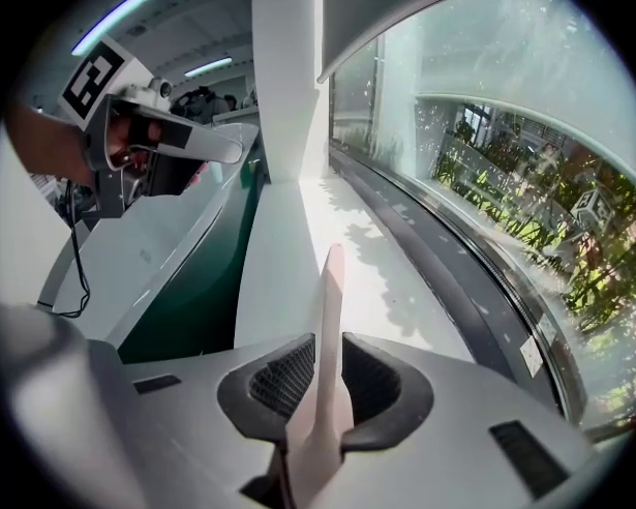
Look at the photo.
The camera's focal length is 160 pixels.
Give me the depth of the ledge seen at column 379, row 275. 23.2 centimeters
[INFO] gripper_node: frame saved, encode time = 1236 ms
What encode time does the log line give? 1236 ms
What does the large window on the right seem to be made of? Glass
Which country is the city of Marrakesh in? Marrakesh is in Morocco.
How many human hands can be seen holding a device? One hand
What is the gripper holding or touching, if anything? A slim, pale pinkish object
How far from pixel column 454, row 218 is pixel column 404, row 275? 16.7 centimeters
